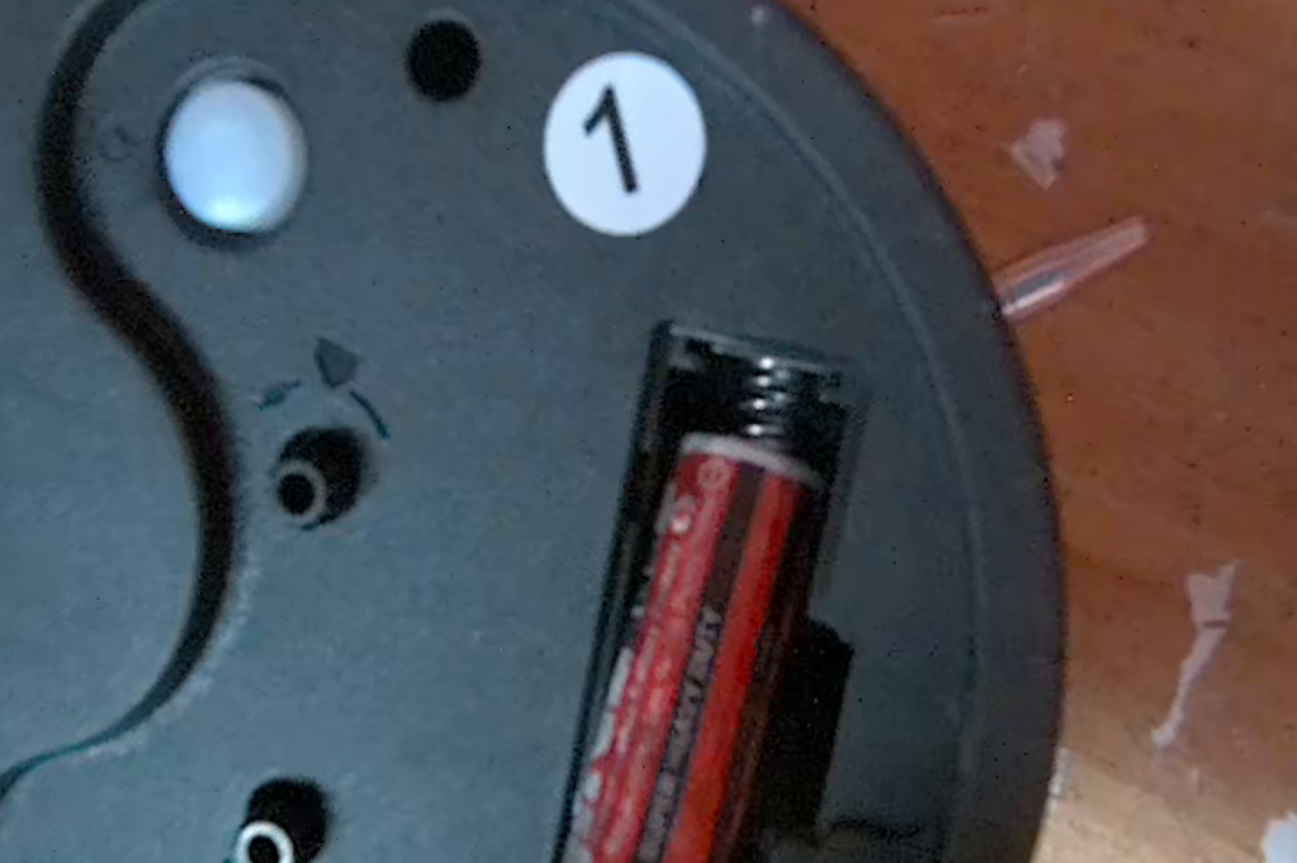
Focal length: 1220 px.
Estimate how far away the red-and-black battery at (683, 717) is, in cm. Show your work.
Actual size ≈ 1.3 cm
Edges: (602, 696), (759, 738)
Apparent size = √((759 − 602)² + (738 − 696)²) = 163 px
Distance = focal length × actual size ÷ apparent size = 1220 × 1.3 ÷ 163 = 9.7 cm
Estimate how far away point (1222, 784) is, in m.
0.140
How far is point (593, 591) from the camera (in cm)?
9.9
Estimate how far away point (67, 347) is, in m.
0.104
